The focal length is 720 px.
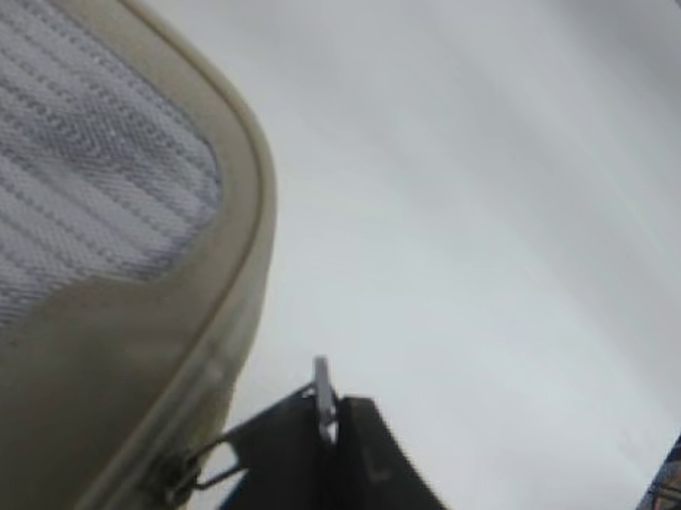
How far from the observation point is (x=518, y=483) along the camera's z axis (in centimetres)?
34.0

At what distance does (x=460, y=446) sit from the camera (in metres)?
0.332

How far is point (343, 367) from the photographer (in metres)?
0.318

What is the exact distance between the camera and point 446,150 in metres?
0.395

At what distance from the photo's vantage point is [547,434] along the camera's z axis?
35.7 cm

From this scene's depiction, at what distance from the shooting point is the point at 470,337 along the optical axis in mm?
356

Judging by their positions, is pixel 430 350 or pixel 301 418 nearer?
pixel 301 418

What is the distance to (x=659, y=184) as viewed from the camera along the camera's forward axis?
0.470 metres

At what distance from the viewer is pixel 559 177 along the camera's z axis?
1.407 feet

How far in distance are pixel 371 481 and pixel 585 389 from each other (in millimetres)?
318

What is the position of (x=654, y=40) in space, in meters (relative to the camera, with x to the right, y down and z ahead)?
(0.223, -0.153, 0.525)

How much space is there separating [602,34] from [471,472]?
12.73 inches

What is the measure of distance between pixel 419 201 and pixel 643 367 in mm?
158

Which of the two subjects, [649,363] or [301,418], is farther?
[649,363]

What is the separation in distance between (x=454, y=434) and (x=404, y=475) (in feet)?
0.824

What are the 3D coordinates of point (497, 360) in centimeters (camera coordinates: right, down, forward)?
(7.8, 5.2, 36.0)

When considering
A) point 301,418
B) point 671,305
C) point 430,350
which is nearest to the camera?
point 301,418
